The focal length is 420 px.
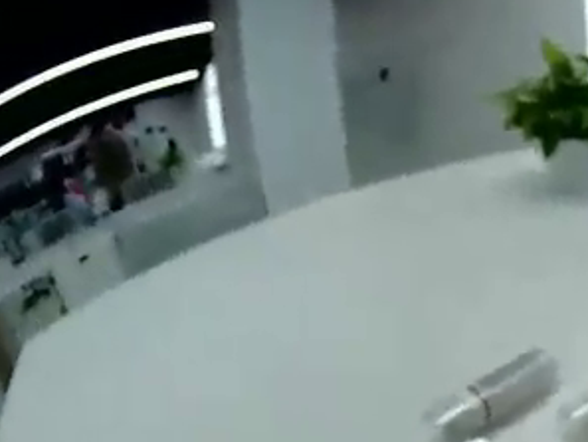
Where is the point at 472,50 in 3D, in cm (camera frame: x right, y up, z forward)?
(101.1, 115.7, 242.3)

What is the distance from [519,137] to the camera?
7.529 ft

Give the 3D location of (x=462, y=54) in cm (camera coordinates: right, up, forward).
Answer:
(97.4, 114.5, 249.6)

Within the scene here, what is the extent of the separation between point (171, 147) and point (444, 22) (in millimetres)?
3454

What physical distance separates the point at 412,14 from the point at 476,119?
950mm

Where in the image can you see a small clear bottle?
[583,417]

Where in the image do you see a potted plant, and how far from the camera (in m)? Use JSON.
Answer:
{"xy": [579, 100], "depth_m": 0.810}

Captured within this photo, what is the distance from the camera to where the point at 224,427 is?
0.366 m

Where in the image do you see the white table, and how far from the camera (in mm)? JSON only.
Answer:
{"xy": [226, 381], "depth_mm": 442}

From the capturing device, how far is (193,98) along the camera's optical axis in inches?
197.13

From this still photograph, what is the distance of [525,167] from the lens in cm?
117.8

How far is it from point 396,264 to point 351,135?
3.047 meters

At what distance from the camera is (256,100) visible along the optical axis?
2.633 meters

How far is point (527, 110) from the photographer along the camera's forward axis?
903mm

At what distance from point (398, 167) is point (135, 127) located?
3.282 meters

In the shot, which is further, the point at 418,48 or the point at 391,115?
the point at 391,115

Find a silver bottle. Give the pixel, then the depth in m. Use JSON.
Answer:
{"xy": [491, 393], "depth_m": 0.266}

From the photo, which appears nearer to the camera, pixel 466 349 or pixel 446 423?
pixel 446 423

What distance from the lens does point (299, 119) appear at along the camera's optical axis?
110.56 inches

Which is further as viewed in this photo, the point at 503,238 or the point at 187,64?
the point at 187,64

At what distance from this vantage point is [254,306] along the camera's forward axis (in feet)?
2.023
